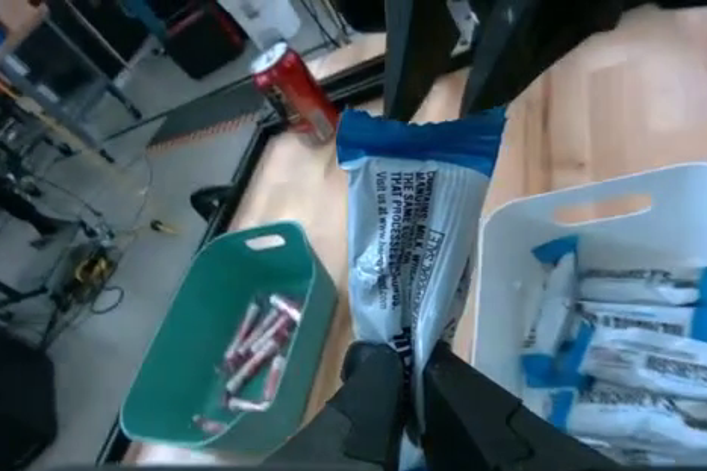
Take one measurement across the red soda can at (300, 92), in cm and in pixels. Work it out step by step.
Actual span ~ 5.9 cm
Opposite edges: (278, 110), (316, 80)
Span in the image = sqrt((316 - 278)**2 + (110 - 80)**2) = 48 px
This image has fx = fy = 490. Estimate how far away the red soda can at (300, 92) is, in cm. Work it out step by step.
Distance from the camera = focal length * actual span / span in the image = 490 * 5.9 / 48 = 60.2 cm
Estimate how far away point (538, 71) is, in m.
0.192
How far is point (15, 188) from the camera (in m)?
3.347
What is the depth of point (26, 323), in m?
2.989
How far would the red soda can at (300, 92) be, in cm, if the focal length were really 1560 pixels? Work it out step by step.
Distance from the camera = focal length * actual span / span in the image = 1560 * 5.9 / 48 = 191.8 cm
